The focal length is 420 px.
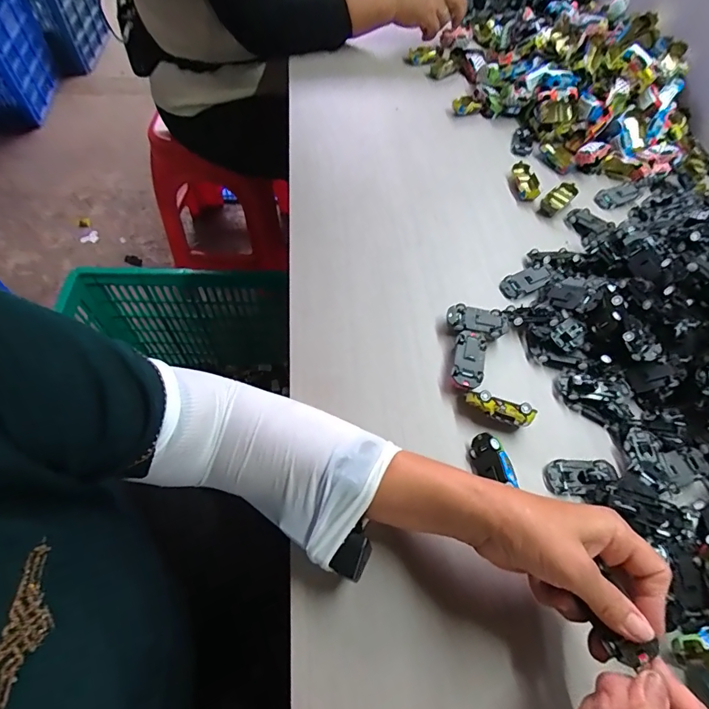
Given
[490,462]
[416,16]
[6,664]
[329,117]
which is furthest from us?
[416,16]

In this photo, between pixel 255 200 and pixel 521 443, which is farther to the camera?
pixel 255 200

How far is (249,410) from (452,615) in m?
0.220

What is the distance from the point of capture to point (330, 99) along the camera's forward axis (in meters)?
0.647

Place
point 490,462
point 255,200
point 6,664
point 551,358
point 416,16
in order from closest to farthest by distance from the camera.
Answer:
point 6,664, point 490,462, point 551,358, point 416,16, point 255,200

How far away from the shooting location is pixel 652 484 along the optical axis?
0.351m

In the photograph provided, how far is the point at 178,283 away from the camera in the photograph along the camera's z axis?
87.9 cm

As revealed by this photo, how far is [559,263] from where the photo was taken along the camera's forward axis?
496 millimetres

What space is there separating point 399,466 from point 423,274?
249 millimetres

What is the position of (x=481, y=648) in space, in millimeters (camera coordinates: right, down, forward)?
(94, 218, 307)

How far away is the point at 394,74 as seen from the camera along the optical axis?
71.1cm

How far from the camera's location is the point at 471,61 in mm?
695

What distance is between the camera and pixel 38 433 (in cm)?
18.8

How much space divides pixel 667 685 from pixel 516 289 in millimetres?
353

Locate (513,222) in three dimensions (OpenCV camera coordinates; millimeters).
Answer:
(206, -171, 538)

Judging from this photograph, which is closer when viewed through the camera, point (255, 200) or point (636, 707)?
point (636, 707)

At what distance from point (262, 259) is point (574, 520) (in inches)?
41.86

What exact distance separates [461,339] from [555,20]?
60.2 centimetres

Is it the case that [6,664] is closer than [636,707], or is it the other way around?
[6,664]

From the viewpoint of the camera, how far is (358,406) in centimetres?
38.9

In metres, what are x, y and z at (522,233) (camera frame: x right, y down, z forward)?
(0.215, -0.154, 0.530)

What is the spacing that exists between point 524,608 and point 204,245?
1.400 metres

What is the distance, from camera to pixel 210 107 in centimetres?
82.4
